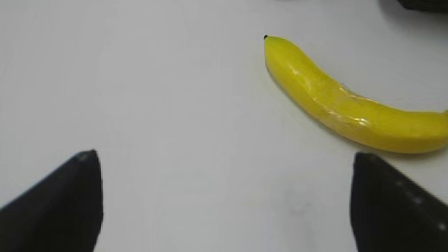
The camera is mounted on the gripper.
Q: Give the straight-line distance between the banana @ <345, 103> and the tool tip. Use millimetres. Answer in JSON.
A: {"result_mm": 265}
